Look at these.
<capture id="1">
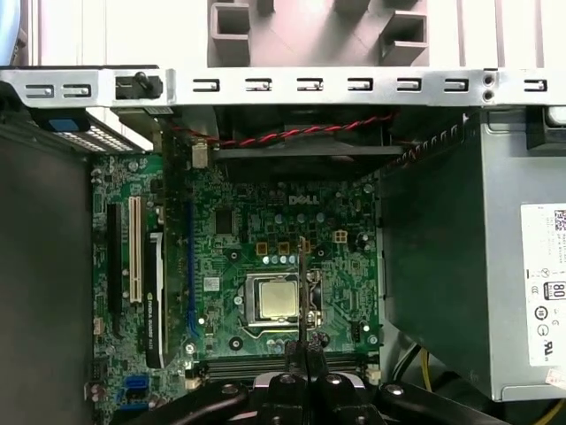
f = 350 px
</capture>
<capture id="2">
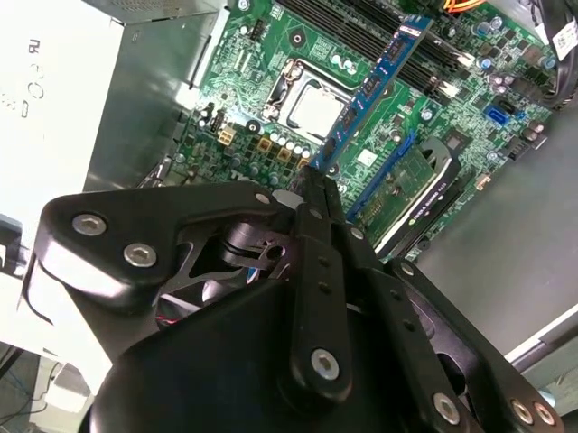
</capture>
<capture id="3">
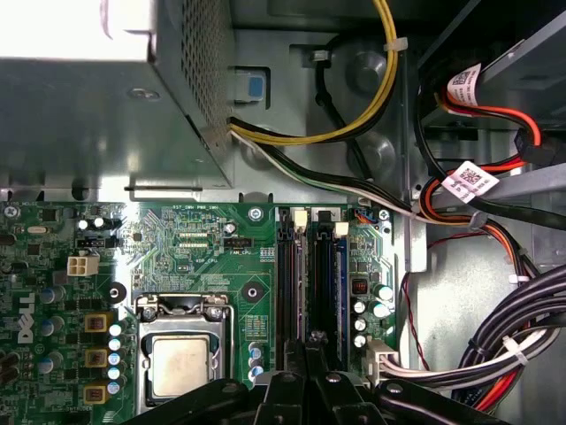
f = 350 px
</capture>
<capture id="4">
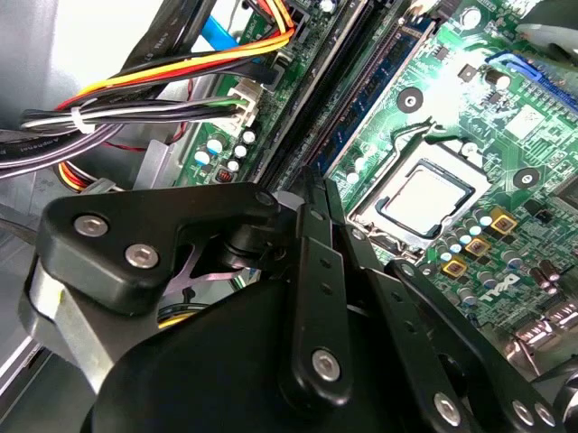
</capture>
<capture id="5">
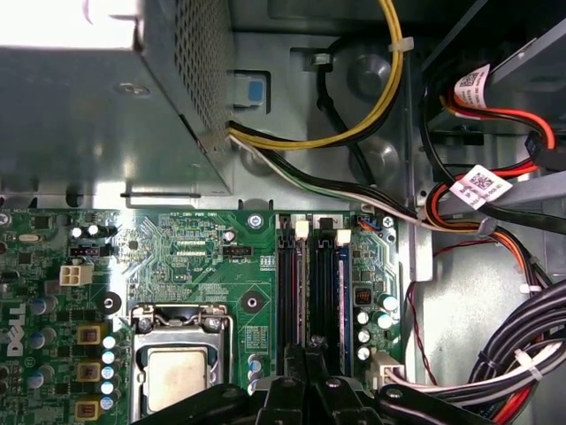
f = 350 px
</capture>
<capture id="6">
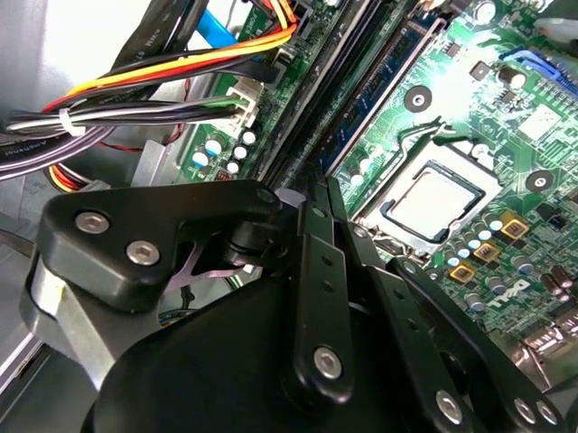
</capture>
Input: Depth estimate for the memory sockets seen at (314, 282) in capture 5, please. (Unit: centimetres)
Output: 18.1 centimeters
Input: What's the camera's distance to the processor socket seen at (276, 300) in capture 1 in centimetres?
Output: 29.5 centimeters
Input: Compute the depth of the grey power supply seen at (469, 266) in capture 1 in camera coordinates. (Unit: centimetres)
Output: 18.2 centimeters
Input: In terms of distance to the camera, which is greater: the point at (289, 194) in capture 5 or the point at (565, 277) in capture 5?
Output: the point at (289, 194) in capture 5
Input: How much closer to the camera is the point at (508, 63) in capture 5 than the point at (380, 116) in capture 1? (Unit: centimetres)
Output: 3.1 centimeters
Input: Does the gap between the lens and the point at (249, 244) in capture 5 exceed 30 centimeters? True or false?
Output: false
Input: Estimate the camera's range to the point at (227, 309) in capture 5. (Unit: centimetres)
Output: 18.4 centimeters
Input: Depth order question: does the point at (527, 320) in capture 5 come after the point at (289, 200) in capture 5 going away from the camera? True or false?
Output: false
